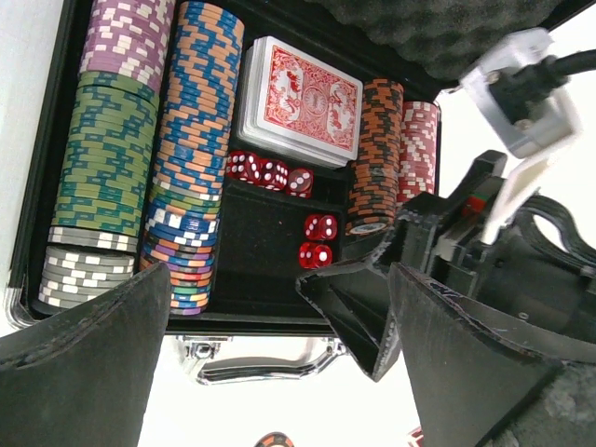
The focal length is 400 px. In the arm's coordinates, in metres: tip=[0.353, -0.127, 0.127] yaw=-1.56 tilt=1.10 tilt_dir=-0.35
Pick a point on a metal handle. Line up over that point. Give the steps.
Metal handle: pixel (201, 346)
Going straight down, the gripper lands at: (200, 271)
Gap right in the image ≈ 0.007 m
Gap up in the image ≈ -0.042 m
Image right, in the arm's axes = (cos(yaw), sin(yaw)) = (cos(-1.56), sin(-1.56)) = (0.011, -1.000)
Image up, in the arm's axes = (-sin(yaw), cos(yaw)) = (1.000, 0.011)
Move = gap right × image right + gap up × image up = 0.007 × (0.011, -1.000) + (-0.042) × (1.000, 0.011) = (-0.042, -0.007) m
Goal = tip + move = (0.353, -0.127) + (-0.042, -0.007) = (0.311, -0.134) m
Distance to move = √((-0.042)² + (-0.007)²) = 0.043 m
Lined up before the move (within 0.02 m)? 0.043 ≥ 0.02, so no
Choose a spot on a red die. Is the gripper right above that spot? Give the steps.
Red die: pixel (300, 177)
Going straight down, the gripper lands at: (200, 271)
Gap right in the image ≈ 0.078 m
Gap up in the image ≈ 0.062 m
Image right, in the arm's axes = (cos(yaw), sin(yaw)) = (cos(-1.56), sin(-1.56)) = (0.011, -1.000)
Image up, in the arm's axes = (-sin(yaw), cos(yaw)) = (1.000, 0.011)
Move = gap right × image right + gap up × image up = 0.078 × (0.011, -1.000) + 0.062 × (1.000, 0.011) = (0.063, -0.077) m
Goal = tip + move = (0.353, -0.127) + (0.063, -0.077) = (0.416, -0.204) m
Distance to move = √(0.063² + (-0.077)²) = 0.099 m
Lined up (within 0.02 m)? 0.099 ≥ 0.02, so no
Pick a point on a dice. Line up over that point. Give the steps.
Dice: pixel (318, 223)
Going straight down, the gripper lands at: (200, 271)
Gap right in the image ≈ 0.098 m
Gap up in the image ≈ 0.033 m
Image right, in the arm's axes = (cos(yaw), sin(yaw)) = (cos(-1.56), sin(-1.56)) = (0.011, -1.000)
Image up, in the arm's axes = (-sin(yaw), cos(yaw)) = (1.000, 0.011)
Move = gap right × image right + gap up × image up = 0.098 × (0.011, -1.000) + 0.033 × (1.000, 0.011) = (0.034, -0.098) m
Goal = tip + move = (0.353, -0.127) + (0.034, -0.098) = (0.387, -0.225) m
Distance to move = √(0.034² + (-0.098)²) = 0.104 m
Lined up before the move (within 0.02 m)? 0.104 ≥ 0.02, so no
